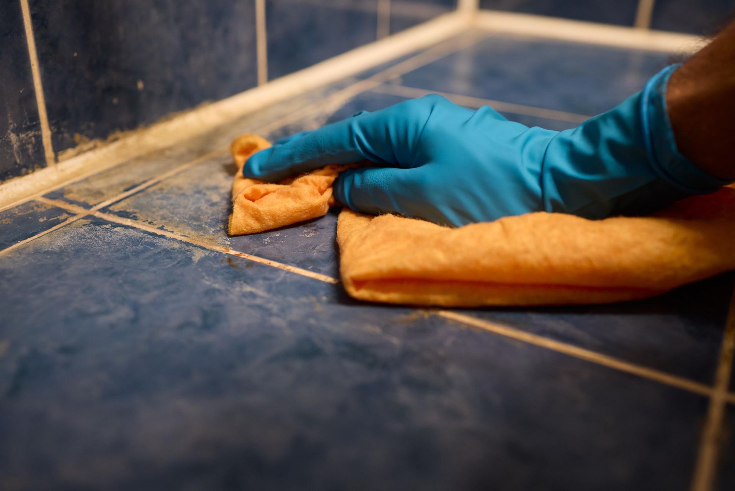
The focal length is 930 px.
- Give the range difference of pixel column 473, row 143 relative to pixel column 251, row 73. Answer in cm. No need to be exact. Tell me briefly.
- About -25 cm.
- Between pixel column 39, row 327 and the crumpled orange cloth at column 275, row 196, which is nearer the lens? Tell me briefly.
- Pixel column 39, row 327 is closer.
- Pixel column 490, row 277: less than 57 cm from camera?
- yes
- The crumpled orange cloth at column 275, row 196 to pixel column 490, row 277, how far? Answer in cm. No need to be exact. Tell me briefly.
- Approximately 14 cm.
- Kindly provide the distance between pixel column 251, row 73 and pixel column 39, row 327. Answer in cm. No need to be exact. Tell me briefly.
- Looks like 34 cm.
